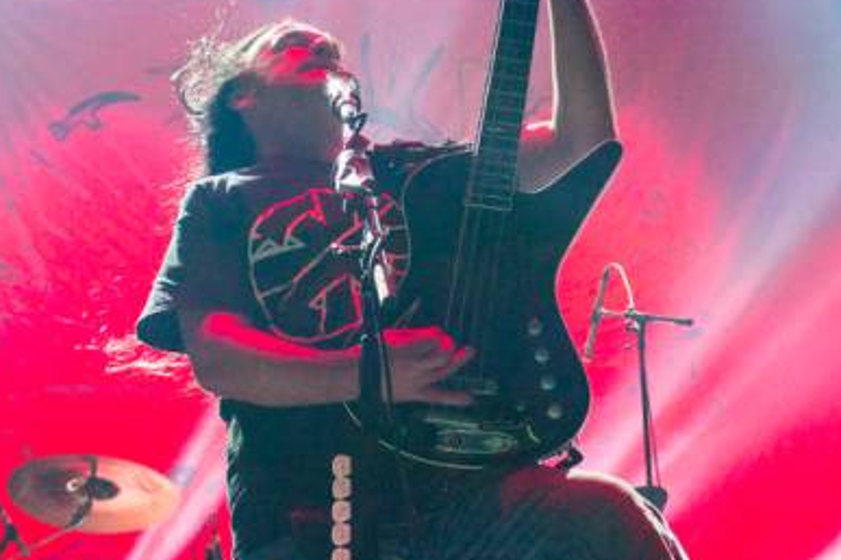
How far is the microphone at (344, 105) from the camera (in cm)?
243.9
